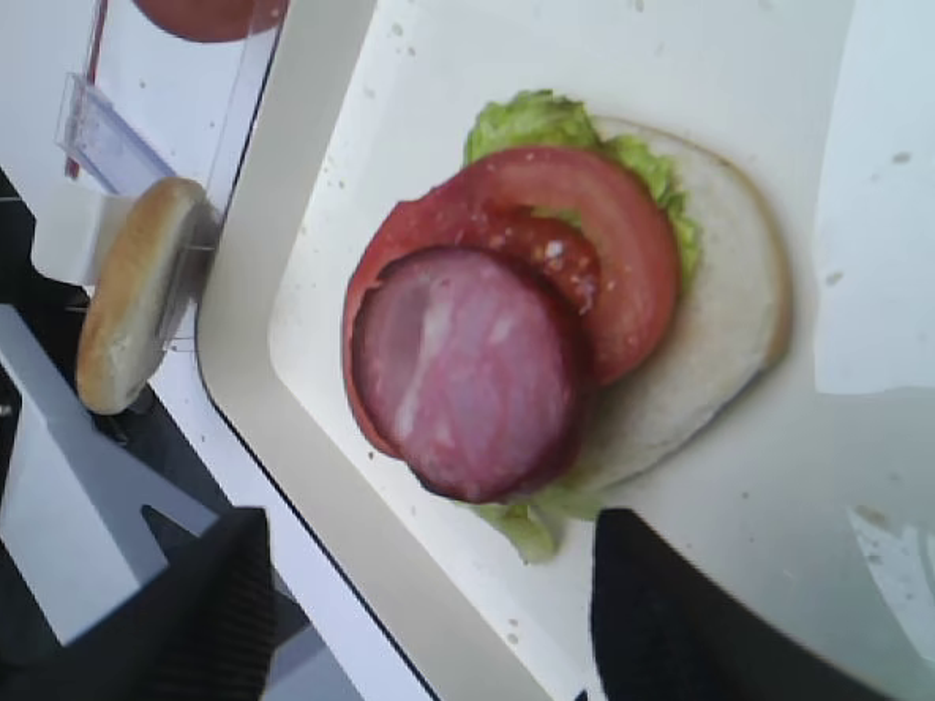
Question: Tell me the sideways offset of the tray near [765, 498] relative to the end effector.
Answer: Around 7.1 centimetres to the right.

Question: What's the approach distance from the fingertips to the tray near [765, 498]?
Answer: 4.3 centimetres ahead.

